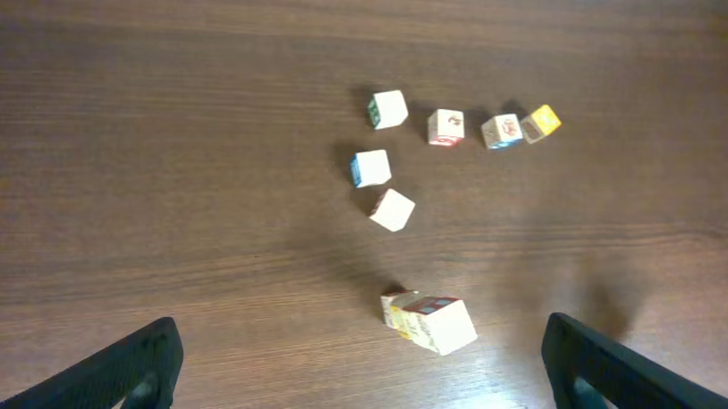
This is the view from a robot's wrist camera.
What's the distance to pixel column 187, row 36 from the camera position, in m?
around 0.383 m
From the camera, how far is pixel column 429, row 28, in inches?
around 18.0 in
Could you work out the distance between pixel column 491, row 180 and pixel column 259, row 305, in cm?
around 29.3 cm
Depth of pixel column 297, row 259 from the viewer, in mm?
around 365 mm
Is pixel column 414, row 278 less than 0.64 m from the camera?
yes
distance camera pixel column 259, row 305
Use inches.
around 13.7 in
